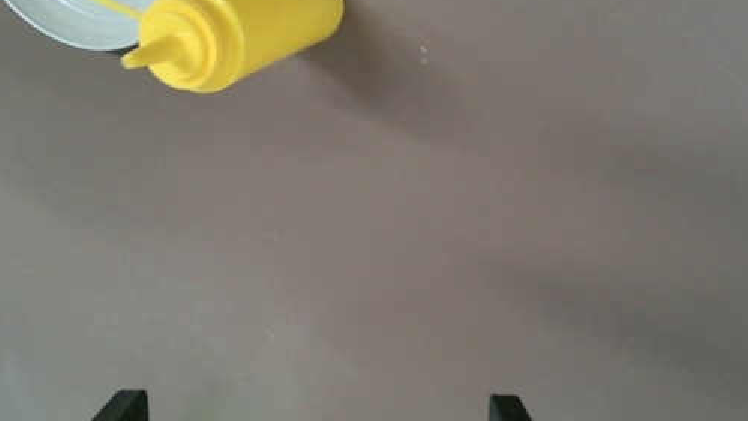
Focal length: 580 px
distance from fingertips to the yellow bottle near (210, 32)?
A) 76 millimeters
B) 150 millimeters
B

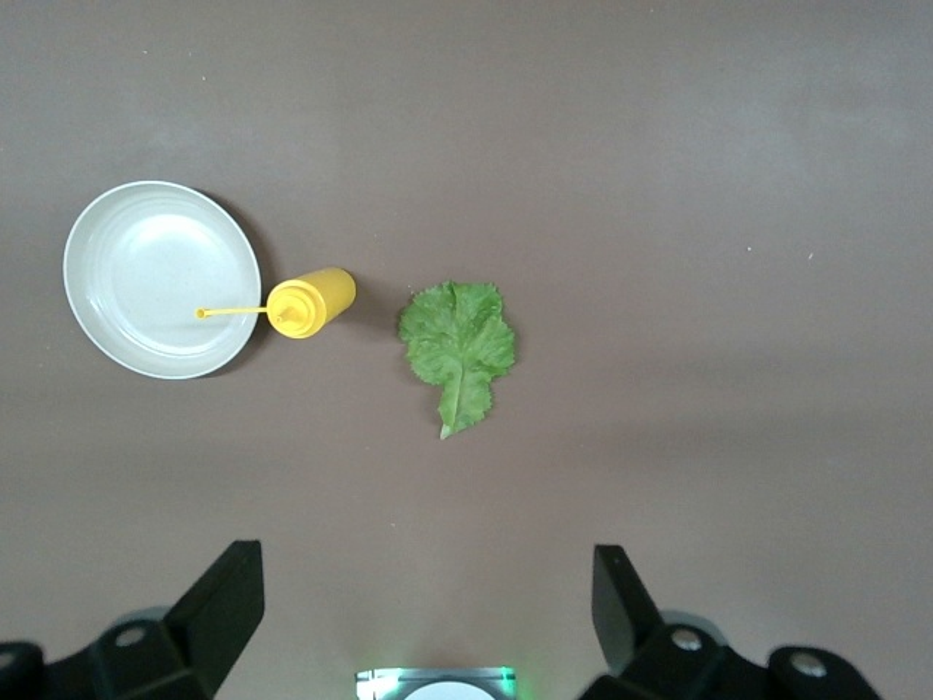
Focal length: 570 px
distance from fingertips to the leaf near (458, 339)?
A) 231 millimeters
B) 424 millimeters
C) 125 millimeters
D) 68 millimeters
B

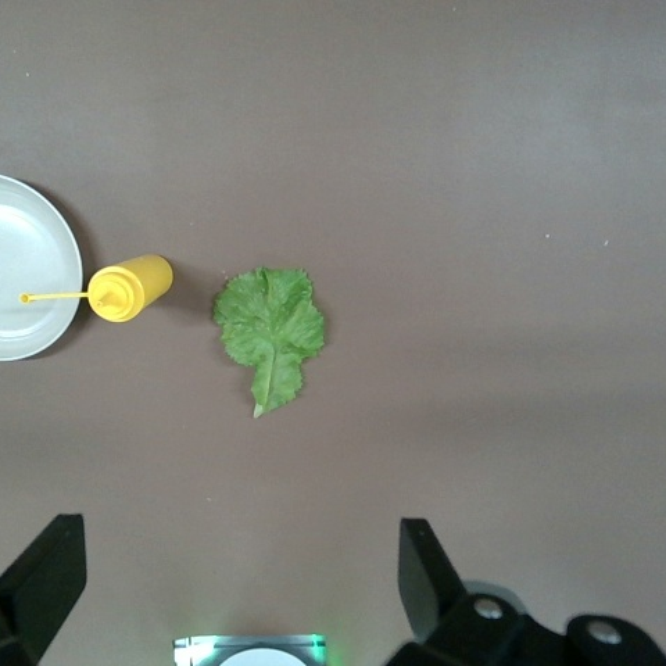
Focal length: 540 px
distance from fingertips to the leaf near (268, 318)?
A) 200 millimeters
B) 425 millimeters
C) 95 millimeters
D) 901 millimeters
B

